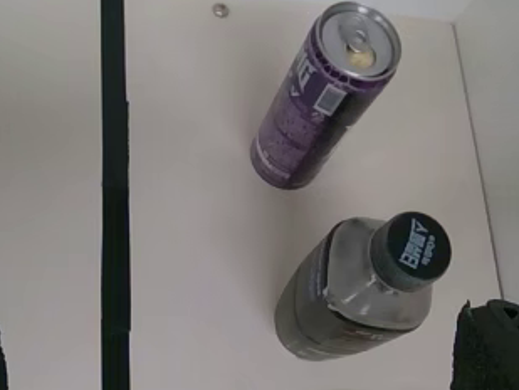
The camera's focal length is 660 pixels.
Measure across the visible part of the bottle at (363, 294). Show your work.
Physical size ≈ 7.9 cm
Opposite edges: (355, 218), (369, 347)
Size in pixels = √((369 - 355)² + (347 - 218)²) = 130 px
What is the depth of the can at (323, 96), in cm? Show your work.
Physical size ≈ 5.1 cm
Opposite edges: (289, 71), (354, 120)
Size in pixels = √((354 - 289)² + (120 - 71)²) = 81 px
Distance = focal length × physical size / size in pixels = 660 × 5.1 / 81 = 41.6 cm
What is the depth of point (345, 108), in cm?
40.6
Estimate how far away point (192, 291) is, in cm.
47.1
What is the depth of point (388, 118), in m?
0.57
